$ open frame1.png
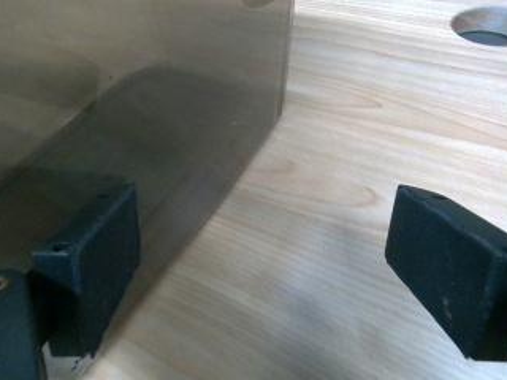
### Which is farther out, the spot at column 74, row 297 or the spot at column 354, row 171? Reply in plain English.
The spot at column 354, row 171.

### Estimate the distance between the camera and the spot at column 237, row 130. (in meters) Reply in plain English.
0.157 meters.

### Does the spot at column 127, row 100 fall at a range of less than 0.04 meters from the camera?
no

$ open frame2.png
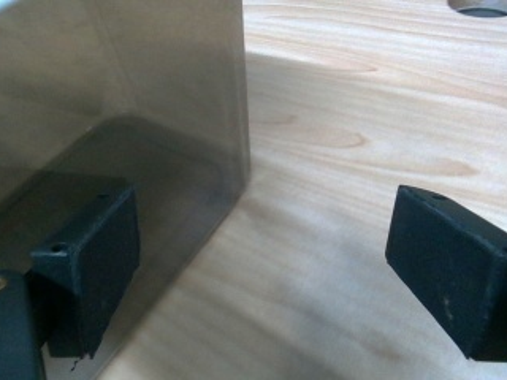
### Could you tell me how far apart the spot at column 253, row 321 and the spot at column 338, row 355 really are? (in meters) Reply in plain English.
They're about 0.032 meters apart.

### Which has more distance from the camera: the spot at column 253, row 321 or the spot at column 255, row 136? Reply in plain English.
It's the spot at column 255, row 136.

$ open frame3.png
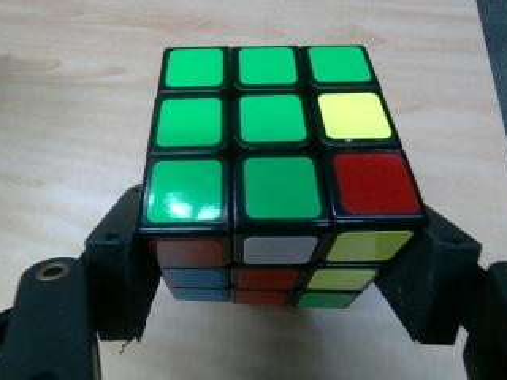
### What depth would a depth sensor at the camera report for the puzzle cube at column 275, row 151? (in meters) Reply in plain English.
Looks like 0.073 meters.

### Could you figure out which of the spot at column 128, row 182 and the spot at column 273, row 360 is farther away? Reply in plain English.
Farther: the spot at column 128, row 182

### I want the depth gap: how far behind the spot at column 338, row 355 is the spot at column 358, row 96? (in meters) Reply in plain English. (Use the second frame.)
0.084 meters more distance.

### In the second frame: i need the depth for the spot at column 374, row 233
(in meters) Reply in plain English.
It's 0.149 meters away.

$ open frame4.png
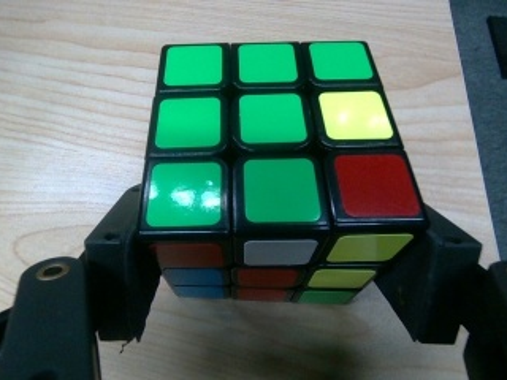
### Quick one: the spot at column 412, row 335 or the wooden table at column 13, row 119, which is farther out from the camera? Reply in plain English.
I think the wooden table at column 13, row 119.

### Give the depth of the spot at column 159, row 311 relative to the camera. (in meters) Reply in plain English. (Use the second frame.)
About 0.139 meters.

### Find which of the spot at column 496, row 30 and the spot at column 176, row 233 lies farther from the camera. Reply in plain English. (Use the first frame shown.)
The spot at column 496, row 30, by depth.

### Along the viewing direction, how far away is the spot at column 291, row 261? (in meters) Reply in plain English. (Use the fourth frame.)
Maybe 0.073 meters.

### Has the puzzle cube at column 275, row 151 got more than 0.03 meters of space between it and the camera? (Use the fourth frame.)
yes

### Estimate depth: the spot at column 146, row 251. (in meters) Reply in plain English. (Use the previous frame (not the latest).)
0.072 meters.

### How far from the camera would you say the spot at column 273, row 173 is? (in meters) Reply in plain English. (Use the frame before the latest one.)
Roughly 0.070 meters.

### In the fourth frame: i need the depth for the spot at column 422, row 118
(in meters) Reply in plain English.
0.156 meters from the camera.

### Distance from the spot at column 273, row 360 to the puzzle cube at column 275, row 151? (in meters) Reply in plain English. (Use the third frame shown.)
Estimated: 0.088 meters.

